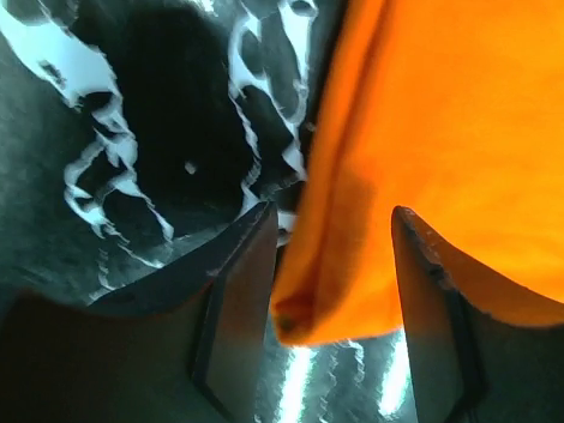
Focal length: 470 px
the orange cloth at (528, 55) horizontal side vs hand = right
the orange cloth at (528, 55) forward distance from tips along the approach axis (cm) = 5
